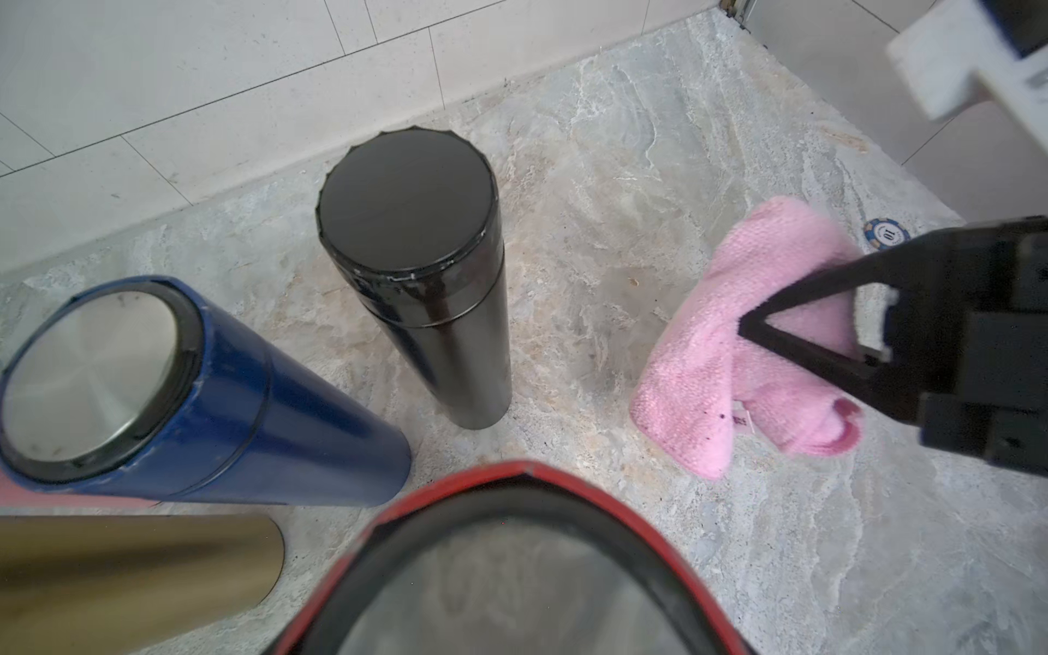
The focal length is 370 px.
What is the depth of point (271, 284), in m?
0.375
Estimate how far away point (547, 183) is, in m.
0.411
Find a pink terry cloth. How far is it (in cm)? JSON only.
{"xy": [707, 369], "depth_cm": 20.0}
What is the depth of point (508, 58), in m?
0.468
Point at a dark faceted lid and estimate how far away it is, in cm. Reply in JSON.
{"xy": [409, 196], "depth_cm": 12.5}
